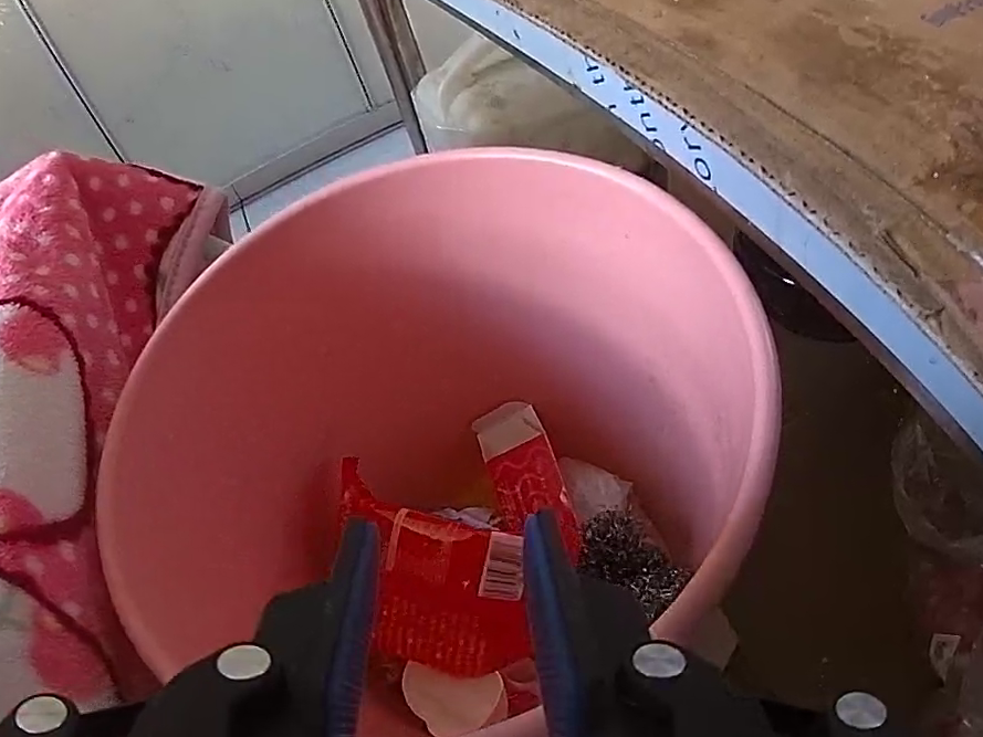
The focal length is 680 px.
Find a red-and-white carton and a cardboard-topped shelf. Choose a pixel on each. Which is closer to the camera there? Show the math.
Red-and-white carton: pixel (529, 458), depth: about 35.0 cm
Cardboard-topped shelf: pixel (888, 49), depth: about 13.9 cm
Comparison: 13.9 < 35.0
Closer: cardboard-topped shelf
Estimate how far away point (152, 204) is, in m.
0.338
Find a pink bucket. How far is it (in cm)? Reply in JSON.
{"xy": [446, 294], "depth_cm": 31.3}
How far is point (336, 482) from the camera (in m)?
0.331
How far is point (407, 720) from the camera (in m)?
0.281
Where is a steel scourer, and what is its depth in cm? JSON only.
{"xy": [627, 562], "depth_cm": 32.0}
